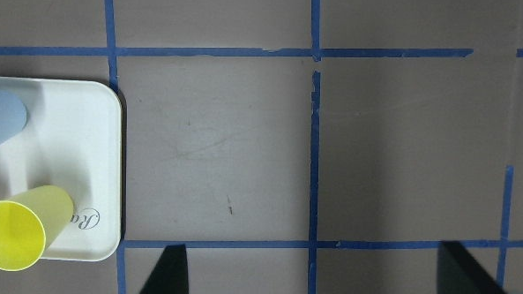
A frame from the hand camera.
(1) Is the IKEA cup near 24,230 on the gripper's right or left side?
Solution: My answer: left.
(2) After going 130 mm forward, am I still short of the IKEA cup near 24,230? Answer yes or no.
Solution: Yes
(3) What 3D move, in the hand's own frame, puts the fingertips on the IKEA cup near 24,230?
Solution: It's 307 mm to the left, 121 mm down and 300 mm forward.
